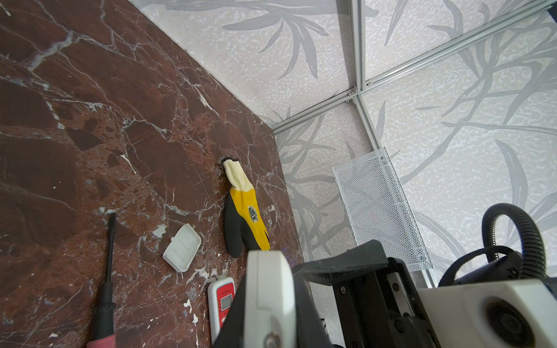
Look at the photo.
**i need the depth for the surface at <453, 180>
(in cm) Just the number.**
64.4

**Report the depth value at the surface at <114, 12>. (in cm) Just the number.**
30.3

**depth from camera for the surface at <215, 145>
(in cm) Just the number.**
44.0

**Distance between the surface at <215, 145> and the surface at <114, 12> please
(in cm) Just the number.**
25.0

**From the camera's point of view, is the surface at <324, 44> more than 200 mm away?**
Yes.

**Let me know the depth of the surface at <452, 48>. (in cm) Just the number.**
67.7

